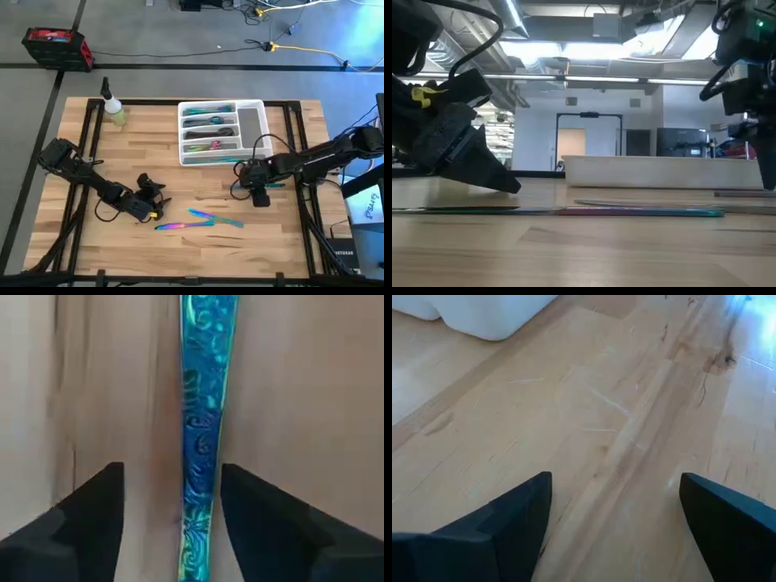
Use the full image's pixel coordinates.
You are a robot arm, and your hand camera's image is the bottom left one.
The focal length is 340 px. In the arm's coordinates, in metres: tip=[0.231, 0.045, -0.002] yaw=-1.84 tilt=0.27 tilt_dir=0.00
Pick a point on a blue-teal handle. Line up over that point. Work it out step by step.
Blue-teal handle: at (205, 370)
Spot straight below the gripper: (175, 471)
Gap right in the picture ≈ 0.009 m
Gap up in the picture ≈ 0.035 m
Picture right, in the arm's axes = (cos(yaw), sin(yaw)) = (cos(-1.84), sin(-1.84)) = (-0.266, -0.964)
Picture up, in the arm's axes = (-sin(yaw), cos(yaw)) = (0.964, -0.266)
Move = gap right × picture right + gap up × picture up = 0.009 × (-0.266, -0.964) + 0.035 × (0.964, -0.266) = (0.031, -0.018) m
New position = tip + move = (0.231, 0.045) + (0.031, -0.018) = (0.262, 0.027) m
Distance to move = √(0.031² + (-0.018)²) = 0.036 m
Lined up to begin with (within 0.02 m)? 0.036 ≥ 0.02, so no
